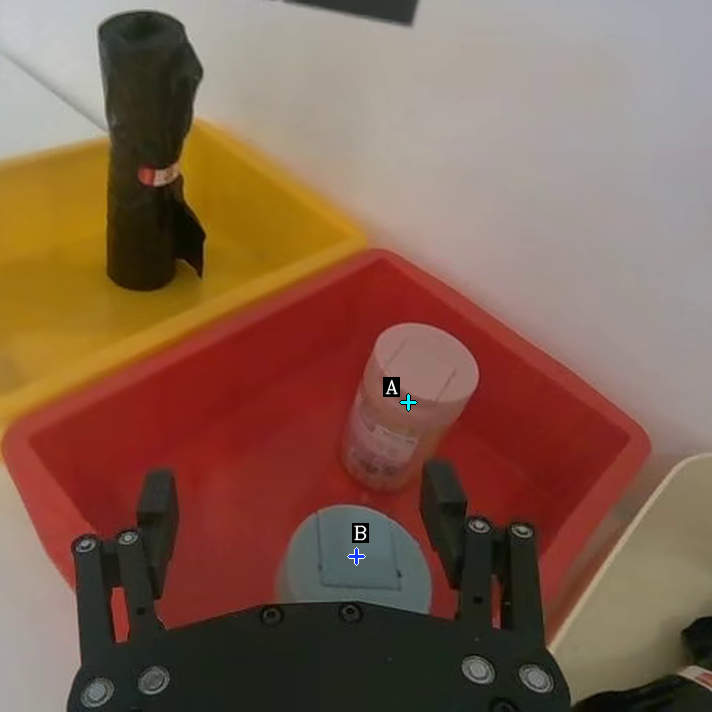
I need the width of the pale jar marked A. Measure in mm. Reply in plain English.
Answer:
46 mm wide.
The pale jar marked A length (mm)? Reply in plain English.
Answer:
89 mm, roughly.
